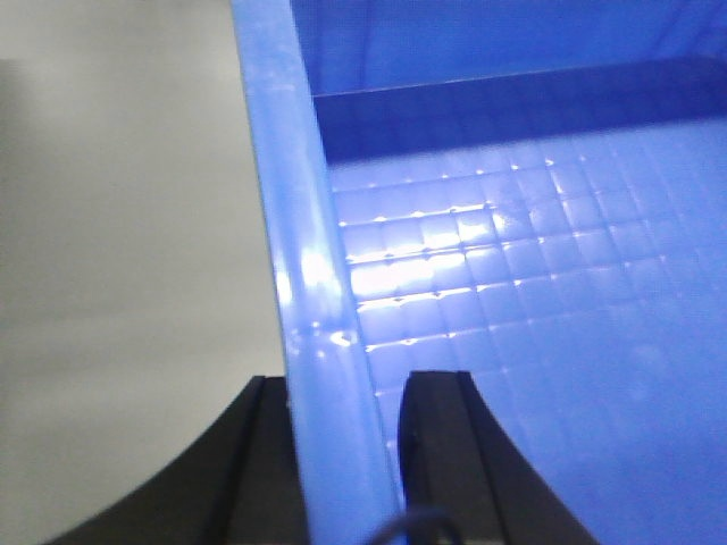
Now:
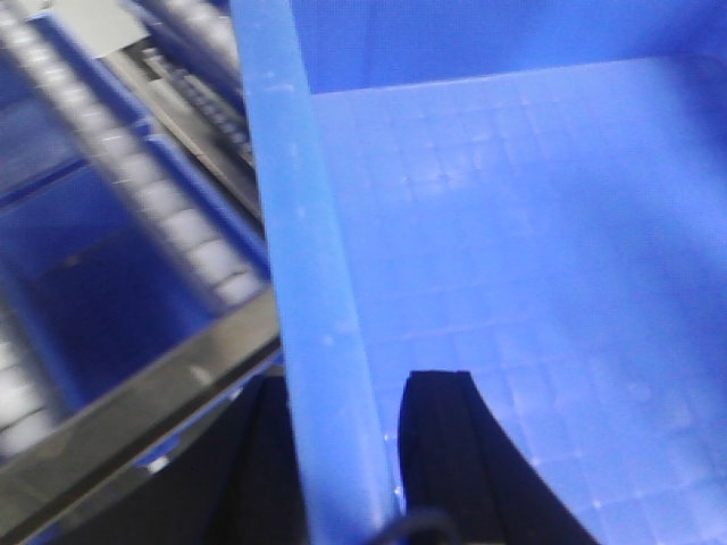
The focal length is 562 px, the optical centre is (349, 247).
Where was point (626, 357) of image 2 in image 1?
[630, 357]
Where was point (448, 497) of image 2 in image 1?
on the gripper
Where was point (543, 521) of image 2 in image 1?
on the gripper
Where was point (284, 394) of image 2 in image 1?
on the gripper
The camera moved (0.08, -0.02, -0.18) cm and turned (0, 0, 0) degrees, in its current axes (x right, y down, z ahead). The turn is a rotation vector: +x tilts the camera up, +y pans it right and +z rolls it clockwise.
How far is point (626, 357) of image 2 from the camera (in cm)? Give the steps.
In image 1: (630, 357)
Lens distortion: small
Without the rotation = (630, 357) rotated by (0, 0, 0) degrees = (630, 357)
Parallax in x = 630 − 626 = 4 px, too small to triangulate
Depth ≈ 26.8 cm
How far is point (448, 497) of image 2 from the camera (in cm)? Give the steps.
In image 1: it moves with the camera, so can't triangulate
Depth ≈ 7.5 cm
